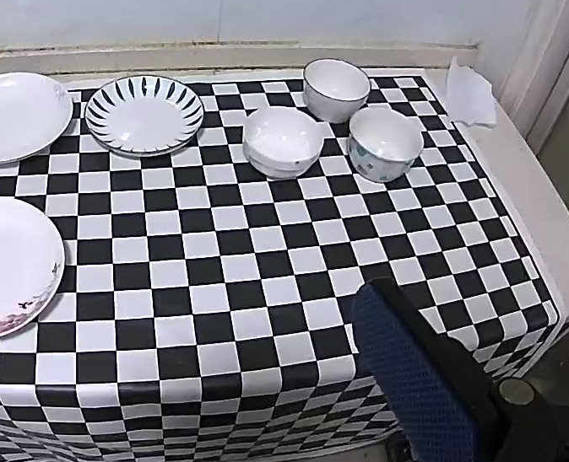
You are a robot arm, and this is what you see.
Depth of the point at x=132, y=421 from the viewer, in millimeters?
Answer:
Roughly 538 mm from the viewpoint.
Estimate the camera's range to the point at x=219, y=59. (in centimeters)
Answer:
About 82.0 cm.
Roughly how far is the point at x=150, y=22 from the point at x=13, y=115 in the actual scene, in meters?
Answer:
Approximately 0.261 m.
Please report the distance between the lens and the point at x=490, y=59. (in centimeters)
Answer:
Approximately 96.5 cm.
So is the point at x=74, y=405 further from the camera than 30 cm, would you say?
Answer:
Yes.
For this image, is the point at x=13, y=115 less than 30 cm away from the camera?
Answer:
No.
